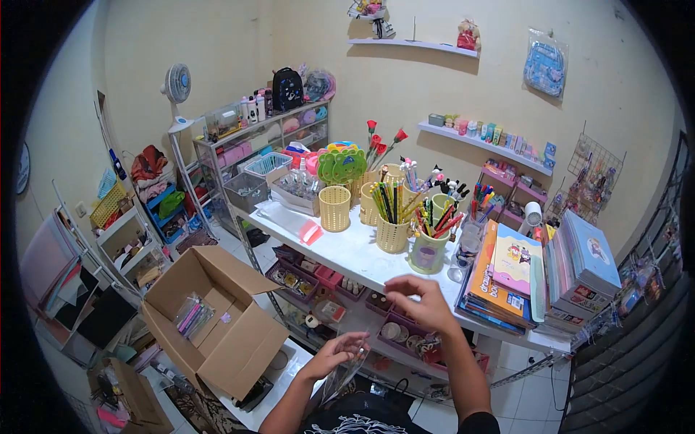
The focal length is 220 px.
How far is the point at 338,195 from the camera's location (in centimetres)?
63.2

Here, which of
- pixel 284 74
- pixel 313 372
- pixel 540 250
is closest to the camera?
pixel 313 372

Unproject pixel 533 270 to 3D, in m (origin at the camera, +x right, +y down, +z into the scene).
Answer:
(0.451, 0.132, 0.425)

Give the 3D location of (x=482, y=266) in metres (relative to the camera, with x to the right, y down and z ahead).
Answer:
(0.305, 0.116, 0.467)

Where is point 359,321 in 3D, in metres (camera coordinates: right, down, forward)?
(0.016, 0.423, 0.850)

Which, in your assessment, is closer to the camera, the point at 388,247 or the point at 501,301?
the point at 501,301

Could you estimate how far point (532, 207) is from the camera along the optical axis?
51.4 cm

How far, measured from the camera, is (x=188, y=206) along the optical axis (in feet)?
6.786

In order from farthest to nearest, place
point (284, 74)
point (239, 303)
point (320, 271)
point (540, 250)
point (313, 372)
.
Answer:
point (284, 74) > point (320, 271) > point (239, 303) > point (540, 250) > point (313, 372)

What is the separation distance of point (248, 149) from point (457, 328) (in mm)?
1848

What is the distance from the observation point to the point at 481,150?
157.1cm

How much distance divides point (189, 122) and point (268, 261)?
141.8cm

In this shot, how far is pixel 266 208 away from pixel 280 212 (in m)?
0.050

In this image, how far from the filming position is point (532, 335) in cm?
37.1

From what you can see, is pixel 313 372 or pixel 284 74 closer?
pixel 313 372

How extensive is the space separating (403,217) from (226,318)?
31.38 inches

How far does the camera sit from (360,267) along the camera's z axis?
0.542m

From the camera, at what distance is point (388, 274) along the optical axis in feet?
1.707

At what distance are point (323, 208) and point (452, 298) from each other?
0.402 metres

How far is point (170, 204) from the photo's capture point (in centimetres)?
164.3

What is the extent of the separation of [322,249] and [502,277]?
457 mm

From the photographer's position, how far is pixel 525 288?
0.391 meters

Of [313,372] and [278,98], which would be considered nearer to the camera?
[313,372]
